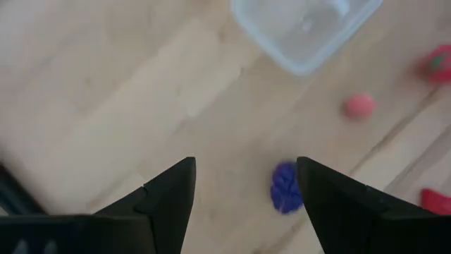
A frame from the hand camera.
Input: Side of the small pink fruit with respect to the end effector: left or right?
Output: right
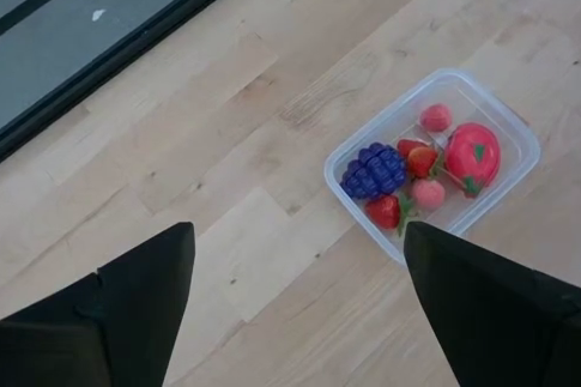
Input: Side of the red strawberry near x=423, y=157 with respect to the end effector: left or right?
Output: right
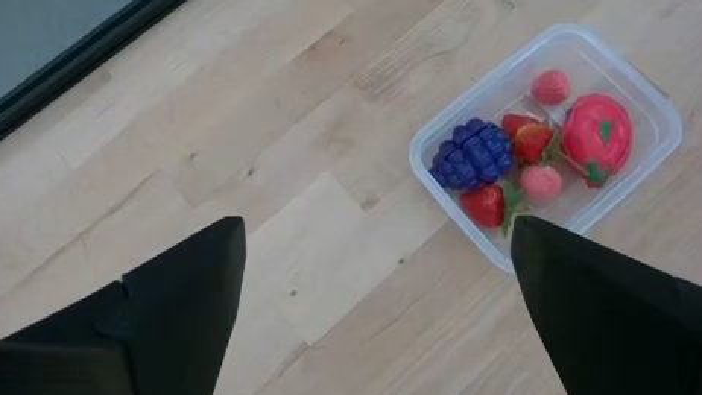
Input: Side of the large red fruit near x=596, y=134 with respect to the end effector: left or right?
Output: right
